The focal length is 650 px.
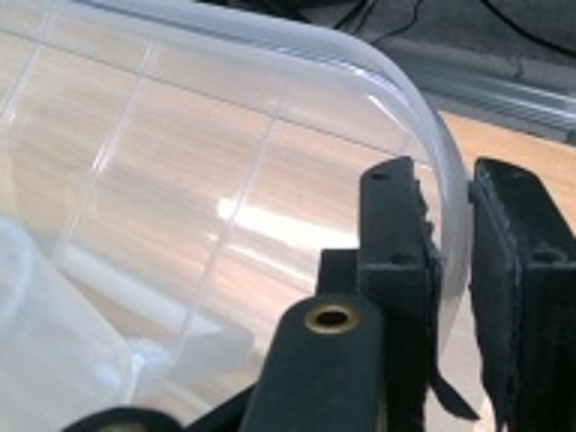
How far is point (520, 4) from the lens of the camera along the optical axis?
4.575 ft

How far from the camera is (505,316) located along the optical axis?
75mm

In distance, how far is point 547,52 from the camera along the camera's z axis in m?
1.28

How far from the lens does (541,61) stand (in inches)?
50.10

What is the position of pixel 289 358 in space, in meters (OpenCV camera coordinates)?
(0.000, 0.014, 0.065)

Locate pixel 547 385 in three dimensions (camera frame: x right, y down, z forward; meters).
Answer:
(0.030, 0.020, 0.073)

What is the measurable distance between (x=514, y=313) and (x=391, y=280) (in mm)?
15

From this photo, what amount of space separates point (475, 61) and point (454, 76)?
62 millimetres

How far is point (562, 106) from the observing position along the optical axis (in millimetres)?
1182

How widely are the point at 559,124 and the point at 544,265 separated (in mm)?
1205

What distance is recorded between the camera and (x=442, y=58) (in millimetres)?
1366

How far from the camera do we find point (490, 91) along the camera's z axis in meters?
1.26

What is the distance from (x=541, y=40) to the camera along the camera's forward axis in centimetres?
130.2

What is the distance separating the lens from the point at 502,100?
1.24 meters

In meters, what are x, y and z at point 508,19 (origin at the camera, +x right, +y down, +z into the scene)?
(0.489, -0.437, 1.371)
